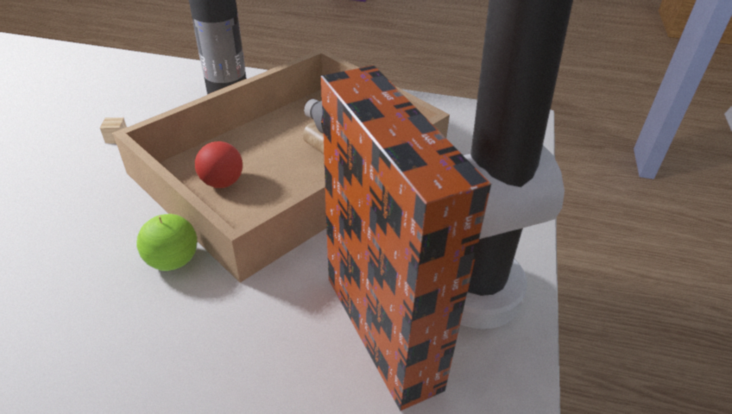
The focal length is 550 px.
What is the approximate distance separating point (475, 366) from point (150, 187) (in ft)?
1.656

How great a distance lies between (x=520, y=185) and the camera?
53.7cm

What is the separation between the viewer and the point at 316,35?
2.820m

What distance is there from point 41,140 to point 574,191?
64.12 inches

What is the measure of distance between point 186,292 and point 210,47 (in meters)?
0.457

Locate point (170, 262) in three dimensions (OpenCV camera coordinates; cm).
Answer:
(-23.8, 6.8, 67.3)

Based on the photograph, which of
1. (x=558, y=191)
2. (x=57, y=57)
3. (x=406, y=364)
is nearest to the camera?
(x=406, y=364)

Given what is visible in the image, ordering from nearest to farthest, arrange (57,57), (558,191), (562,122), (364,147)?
(364,147) < (558,191) < (57,57) < (562,122)

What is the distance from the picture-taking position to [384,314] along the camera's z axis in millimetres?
529

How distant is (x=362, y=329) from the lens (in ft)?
2.025

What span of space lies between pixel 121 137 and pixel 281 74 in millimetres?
293

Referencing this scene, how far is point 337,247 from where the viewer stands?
0.619 meters

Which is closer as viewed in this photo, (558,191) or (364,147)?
(364,147)

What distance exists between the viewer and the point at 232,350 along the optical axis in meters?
0.621

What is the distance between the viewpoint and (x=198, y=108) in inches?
34.22

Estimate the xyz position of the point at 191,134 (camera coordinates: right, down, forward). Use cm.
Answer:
(-27.9, -11.6, 88.3)

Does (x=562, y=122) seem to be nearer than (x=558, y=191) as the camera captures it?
No

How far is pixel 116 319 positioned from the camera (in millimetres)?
649

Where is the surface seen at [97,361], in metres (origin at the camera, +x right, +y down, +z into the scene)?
(-0.293, 0.170, 0.606)

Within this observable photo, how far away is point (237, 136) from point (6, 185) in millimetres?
347

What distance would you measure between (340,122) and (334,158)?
0.177 feet

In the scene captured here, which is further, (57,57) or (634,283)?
(634,283)

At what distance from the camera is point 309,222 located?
0.735 metres
